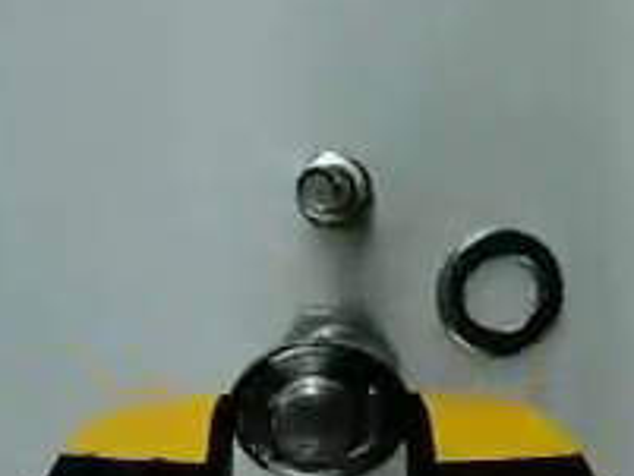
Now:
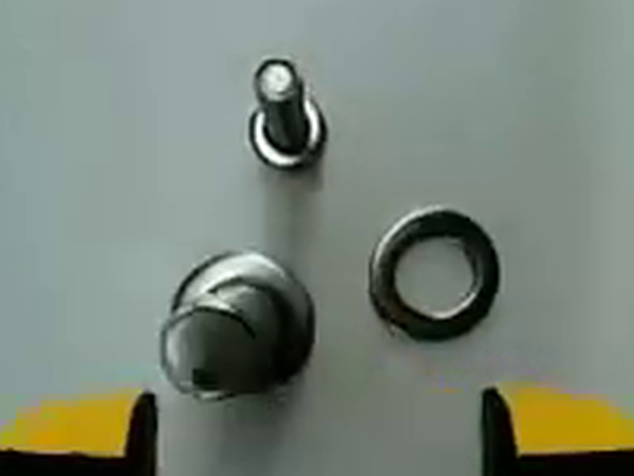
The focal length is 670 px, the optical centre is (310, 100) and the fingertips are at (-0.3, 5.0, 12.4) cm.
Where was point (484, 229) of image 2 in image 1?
[541, 242]
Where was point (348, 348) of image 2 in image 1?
[427, 372]
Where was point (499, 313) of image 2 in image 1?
[567, 318]
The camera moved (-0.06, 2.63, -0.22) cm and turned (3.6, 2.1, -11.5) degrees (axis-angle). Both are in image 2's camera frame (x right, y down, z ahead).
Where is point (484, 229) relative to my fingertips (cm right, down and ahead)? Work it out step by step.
Same point in image 1: (541, 242)
Lens distortion: large, but it has little effect on this depth
Without the rotation = (541, 242) rotated by (-3.6, -2.1, 11.5) degrees = (481, 326)
Disparity in y = 326 − 229 = 97 px
Pixels from centre = 326 − 100 = 226 px
Depth = (focal length × move down − pixels from centre × move ahead) / disparity = (670 × 2.63 − 226 × (-0.22)) / 97 = (1762.1 − (-49.72)) / 97 = 1811.82 / 97 = 18.7 cm
Right of the camera ≈ 5.0 cm
Down from the camera ≈ 3.7 cm
From the fingertips = (right, down, depth) − fingertips = (5.0, 3.7, 18.7) − (-0.3, 5.0, 12.4) = (5.3, -1.3, 6.3) cm
Between the fingers? no
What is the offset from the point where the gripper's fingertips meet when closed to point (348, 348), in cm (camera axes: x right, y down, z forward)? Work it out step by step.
Same point in image 1: (427, 372)
Lens distortion: too large to triangulate
Depth ≈ 17.4 cm
Right of the camera ≈ 1.0 cm
Down from the camera ≈ 6.8 cm
From the fingertips = (right, down, depth) − fingertips = (1.0, 6.8, 17.4) − (-0.3, 5.0, 12.4) = (1.3, 1.8, 5.0) cm
Between the fingers? no
